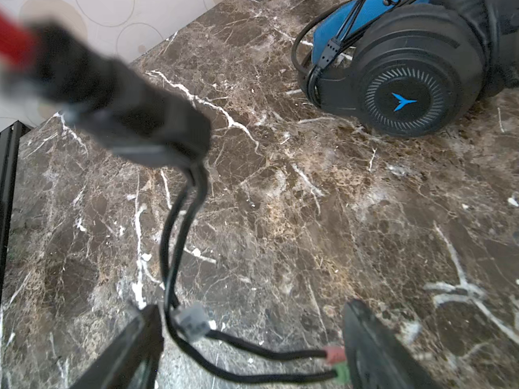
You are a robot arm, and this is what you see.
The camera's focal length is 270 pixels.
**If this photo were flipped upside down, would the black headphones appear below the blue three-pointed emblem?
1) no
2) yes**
2) yes

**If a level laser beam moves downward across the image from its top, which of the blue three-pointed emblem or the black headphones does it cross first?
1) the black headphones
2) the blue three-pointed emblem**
1) the black headphones

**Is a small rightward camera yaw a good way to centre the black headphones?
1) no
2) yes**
2) yes

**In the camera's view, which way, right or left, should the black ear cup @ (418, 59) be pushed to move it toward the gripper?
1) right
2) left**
2) left

